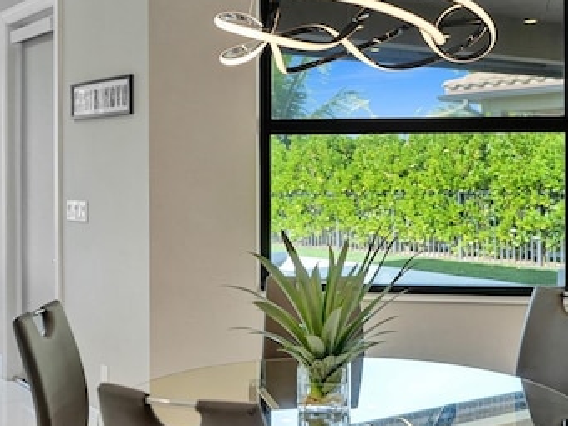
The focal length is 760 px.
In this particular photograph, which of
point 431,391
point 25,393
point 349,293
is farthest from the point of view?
point 25,393

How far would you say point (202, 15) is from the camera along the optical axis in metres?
3.48

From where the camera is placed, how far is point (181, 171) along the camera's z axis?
3.53 m

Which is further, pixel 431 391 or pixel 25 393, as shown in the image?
pixel 25 393

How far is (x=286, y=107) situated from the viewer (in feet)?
11.5

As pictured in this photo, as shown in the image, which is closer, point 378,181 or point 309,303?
point 309,303

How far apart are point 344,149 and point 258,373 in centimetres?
121

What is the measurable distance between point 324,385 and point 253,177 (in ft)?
5.03

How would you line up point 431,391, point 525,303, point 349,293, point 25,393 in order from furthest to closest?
point 25,393 > point 525,303 > point 431,391 > point 349,293

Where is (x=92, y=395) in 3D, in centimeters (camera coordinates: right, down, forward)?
(-102, 97, 412)

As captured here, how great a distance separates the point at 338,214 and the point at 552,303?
3.67 feet

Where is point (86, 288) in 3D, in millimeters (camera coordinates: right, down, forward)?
(-1056, 400, 4122)

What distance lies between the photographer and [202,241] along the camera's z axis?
3.52 m

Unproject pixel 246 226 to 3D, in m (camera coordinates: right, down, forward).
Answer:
(-0.17, 0.06, 3.48)

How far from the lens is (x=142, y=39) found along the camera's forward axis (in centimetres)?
357

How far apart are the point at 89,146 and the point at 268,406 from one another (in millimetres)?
2225

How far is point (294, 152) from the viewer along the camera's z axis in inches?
138

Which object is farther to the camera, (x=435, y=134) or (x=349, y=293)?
(x=435, y=134)

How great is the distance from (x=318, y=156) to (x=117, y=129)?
1.04m

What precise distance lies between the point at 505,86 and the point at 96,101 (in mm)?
2032

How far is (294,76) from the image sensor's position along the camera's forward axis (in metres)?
3.48

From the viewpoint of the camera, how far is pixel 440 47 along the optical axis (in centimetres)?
232

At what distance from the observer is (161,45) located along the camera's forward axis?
139 inches
